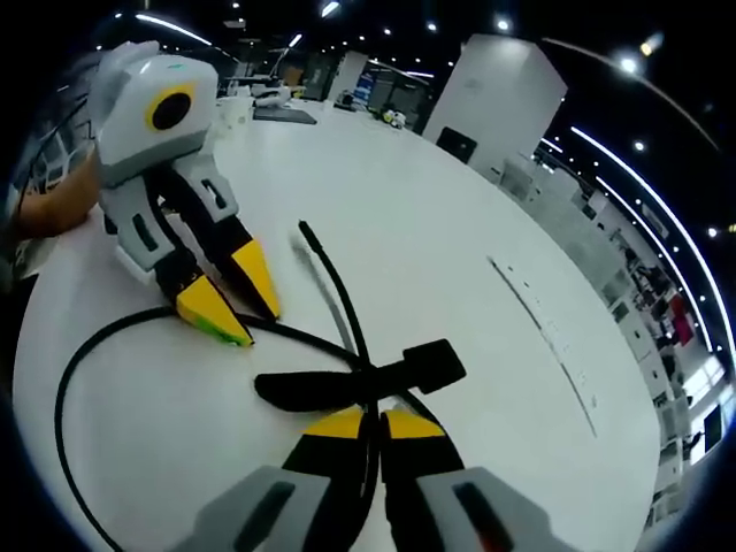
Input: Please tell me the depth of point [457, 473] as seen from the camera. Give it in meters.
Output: 0.051 meters
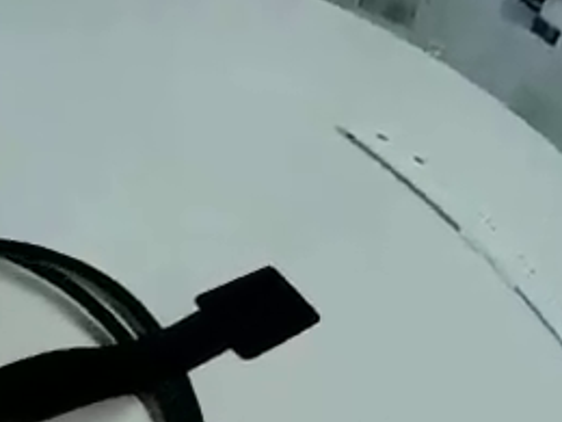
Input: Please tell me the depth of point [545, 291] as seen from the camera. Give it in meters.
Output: 0.299 meters
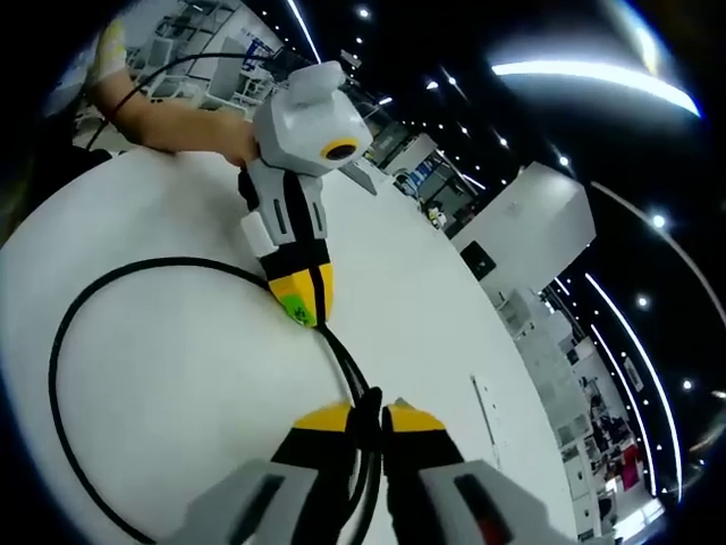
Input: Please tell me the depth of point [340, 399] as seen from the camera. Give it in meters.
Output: 0.165 meters
